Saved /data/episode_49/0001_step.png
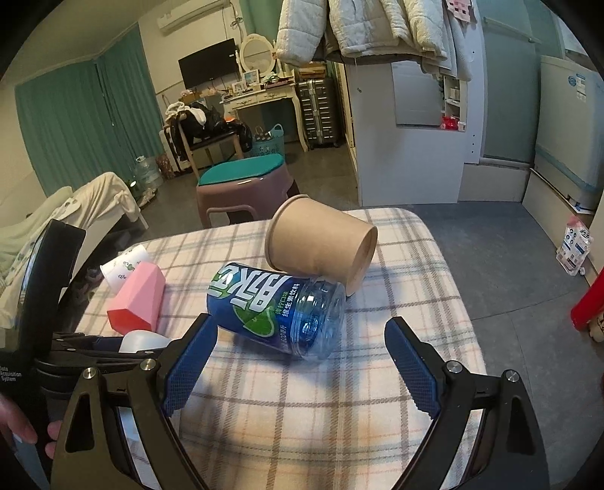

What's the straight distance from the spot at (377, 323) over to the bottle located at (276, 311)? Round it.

0.10 m

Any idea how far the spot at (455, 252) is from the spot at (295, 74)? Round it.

2.10 m

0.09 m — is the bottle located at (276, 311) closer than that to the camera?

No

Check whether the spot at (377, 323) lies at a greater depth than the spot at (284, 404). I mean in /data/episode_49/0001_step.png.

Yes

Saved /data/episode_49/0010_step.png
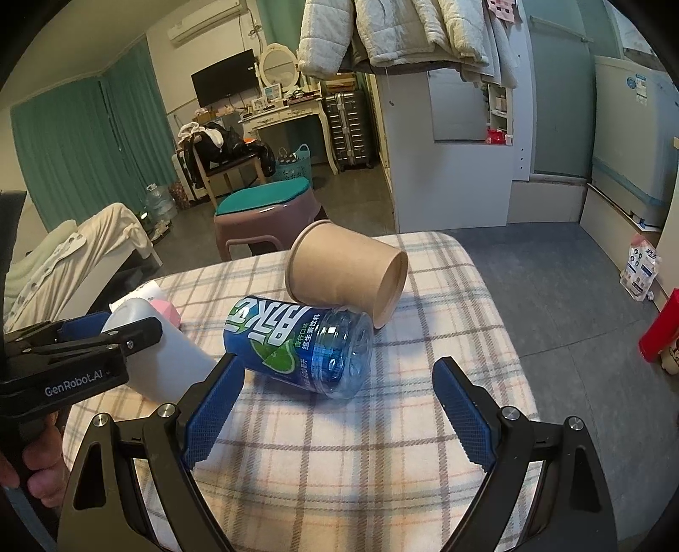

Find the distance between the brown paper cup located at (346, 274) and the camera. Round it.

0.21 m

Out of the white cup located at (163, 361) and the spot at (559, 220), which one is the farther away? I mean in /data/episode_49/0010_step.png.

The spot at (559, 220)

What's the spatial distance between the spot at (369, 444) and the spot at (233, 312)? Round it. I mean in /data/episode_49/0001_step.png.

0.15 m

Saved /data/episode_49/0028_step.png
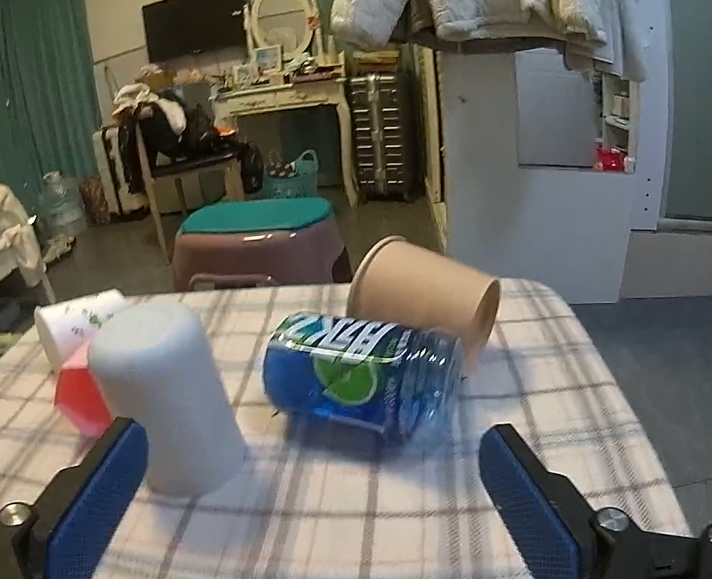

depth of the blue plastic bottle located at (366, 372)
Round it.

0.24 m

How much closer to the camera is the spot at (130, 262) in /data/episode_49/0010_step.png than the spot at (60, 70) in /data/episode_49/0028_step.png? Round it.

1.04 m

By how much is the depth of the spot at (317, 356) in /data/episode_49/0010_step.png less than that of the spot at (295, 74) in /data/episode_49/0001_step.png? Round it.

1.62 m

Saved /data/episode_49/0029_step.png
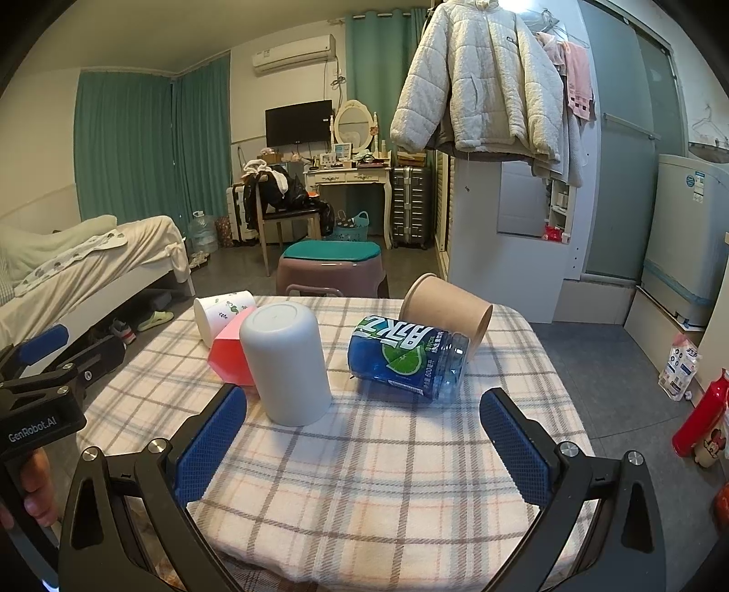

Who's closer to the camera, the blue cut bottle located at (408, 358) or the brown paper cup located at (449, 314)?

The blue cut bottle

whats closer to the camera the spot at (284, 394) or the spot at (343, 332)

The spot at (284, 394)

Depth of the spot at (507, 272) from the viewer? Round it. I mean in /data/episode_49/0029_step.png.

1.20 m

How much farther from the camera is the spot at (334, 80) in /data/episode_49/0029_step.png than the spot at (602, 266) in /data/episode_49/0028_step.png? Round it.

0.85 m

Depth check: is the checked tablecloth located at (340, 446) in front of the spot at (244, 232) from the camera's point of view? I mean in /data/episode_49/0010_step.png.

Yes

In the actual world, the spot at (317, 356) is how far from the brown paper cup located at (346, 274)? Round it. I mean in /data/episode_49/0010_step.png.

0.07 m

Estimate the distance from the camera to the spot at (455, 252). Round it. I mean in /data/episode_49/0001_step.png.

0.91 m

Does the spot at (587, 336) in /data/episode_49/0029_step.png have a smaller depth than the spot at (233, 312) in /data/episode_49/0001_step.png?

No

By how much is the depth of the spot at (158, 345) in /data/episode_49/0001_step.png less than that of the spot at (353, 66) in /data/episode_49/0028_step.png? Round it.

2.02 m

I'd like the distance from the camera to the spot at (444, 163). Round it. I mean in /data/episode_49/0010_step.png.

1.00 m

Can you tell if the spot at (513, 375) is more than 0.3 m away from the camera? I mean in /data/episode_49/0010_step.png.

No

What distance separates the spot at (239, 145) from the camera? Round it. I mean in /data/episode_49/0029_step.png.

2.62 m

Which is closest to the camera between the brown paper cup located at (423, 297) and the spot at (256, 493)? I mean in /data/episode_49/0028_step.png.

The spot at (256, 493)

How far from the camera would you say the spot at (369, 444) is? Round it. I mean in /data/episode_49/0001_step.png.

0.13 m

